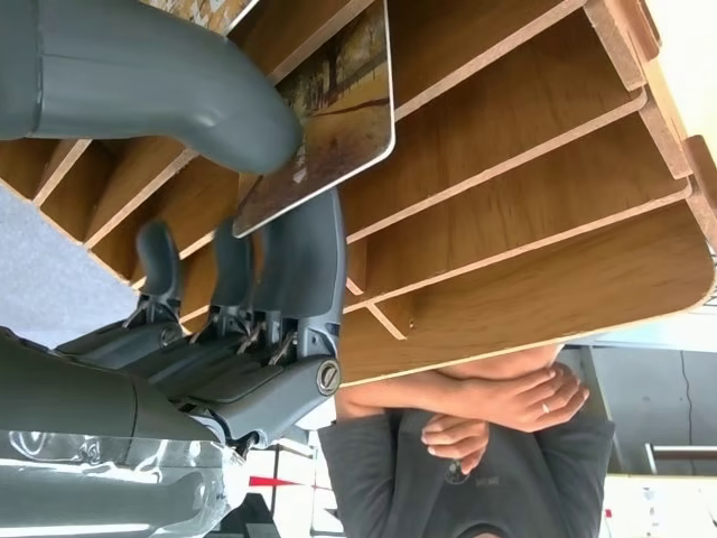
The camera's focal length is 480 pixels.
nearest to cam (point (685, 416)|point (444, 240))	Point (444, 240)
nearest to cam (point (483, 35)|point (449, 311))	Point (483, 35)
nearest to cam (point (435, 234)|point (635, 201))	Point (635, 201)
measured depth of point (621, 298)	132 mm
